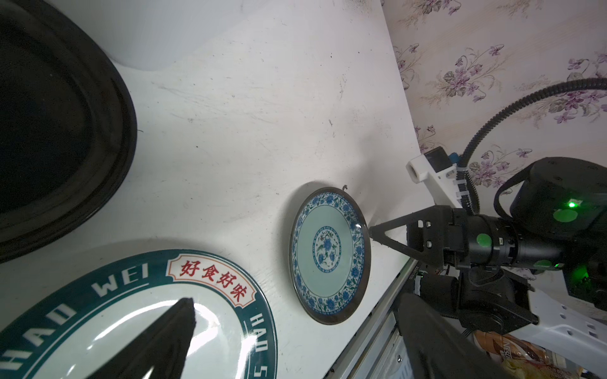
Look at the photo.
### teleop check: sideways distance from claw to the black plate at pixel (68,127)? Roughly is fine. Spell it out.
Left by one hundred forty-four millimetres.

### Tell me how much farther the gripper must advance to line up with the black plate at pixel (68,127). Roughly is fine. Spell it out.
Seventy-seven millimetres.

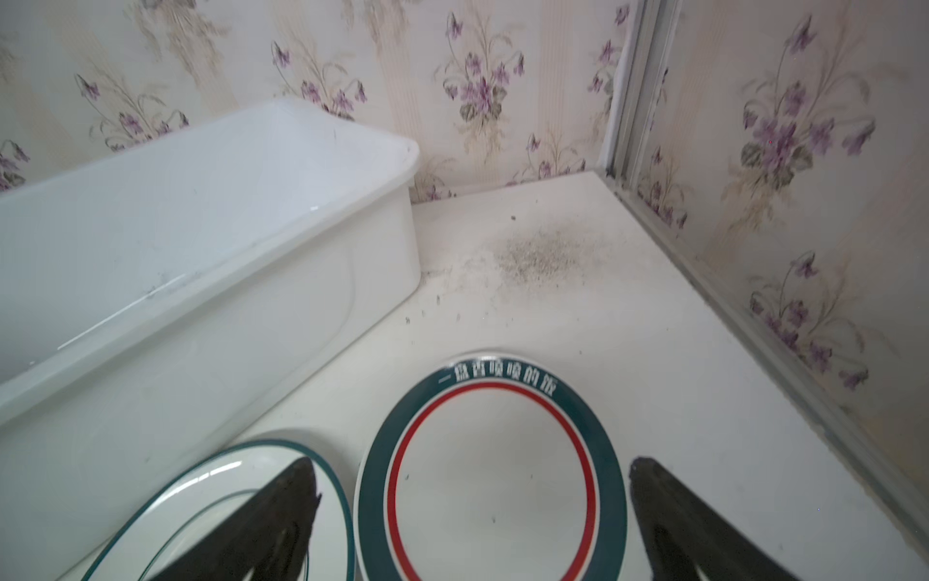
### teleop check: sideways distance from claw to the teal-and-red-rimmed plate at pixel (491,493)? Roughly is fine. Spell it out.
Right by seventeen millimetres.

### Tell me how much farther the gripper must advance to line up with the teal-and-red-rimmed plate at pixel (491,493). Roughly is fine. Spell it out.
Eighty-four millimetres.

